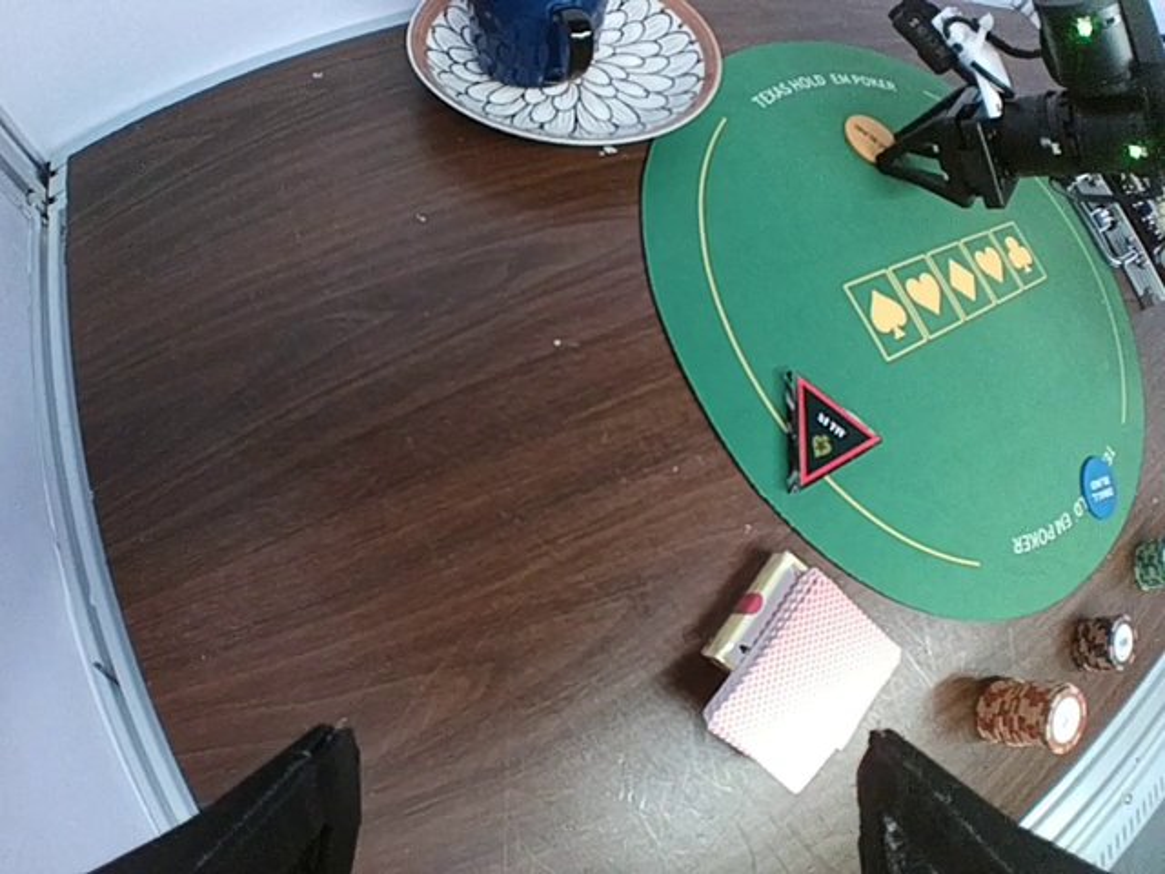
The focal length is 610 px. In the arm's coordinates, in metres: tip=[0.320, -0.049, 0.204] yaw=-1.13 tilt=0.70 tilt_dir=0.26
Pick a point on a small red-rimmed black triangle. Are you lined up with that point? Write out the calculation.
Small red-rimmed black triangle: pixel (827, 436)
Going straight down, the gripper lands at: (543, 671)
Offset right in the picture ≈ 0.153 m
Offset up in the picture ≈ 0.121 m
Picture right, in the arm's axes = (cos(yaw), sin(yaw)) = (cos(-1.13), sin(-1.13)) = (0.427, -0.904)
Picture up, in the arm's axes = (-sin(yaw), cos(yaw)) = (0.904, 0.427)
Move = offset right × picture right + offset up × picture up = 0.153 × (0.427, -0.904) + 0.121 × (0.904, 0.427) = (0.175, -0.087) m
Target = tip + move = (0.320, -0.049) + (0.175, -0.087) = (0.495, -0.136) m
Length of the move = √(0.175² + (-0.087)²) = 0.195 m
Lined up (within 0.02 m)? 0.195 ≥ 0.02, so no
